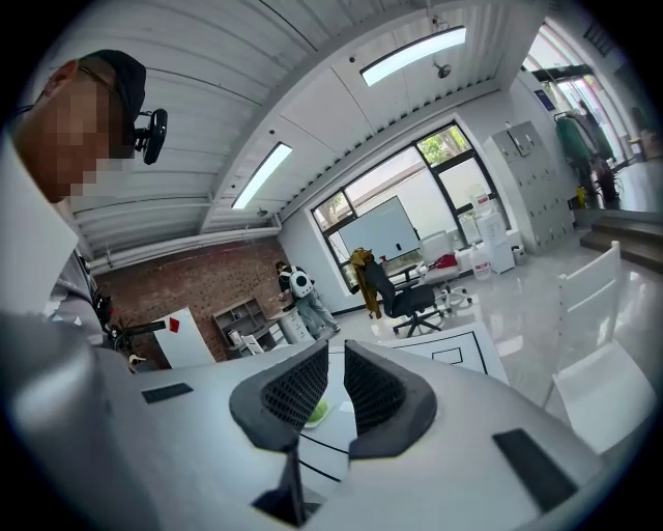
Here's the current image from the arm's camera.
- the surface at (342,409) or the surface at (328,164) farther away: The surface at (328,164).
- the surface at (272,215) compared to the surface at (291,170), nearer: The surface at (291,170).
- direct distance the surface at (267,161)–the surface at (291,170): 97 centimetres.
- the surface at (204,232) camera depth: 245 centimetres.
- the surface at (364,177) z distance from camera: 289 centimetres.
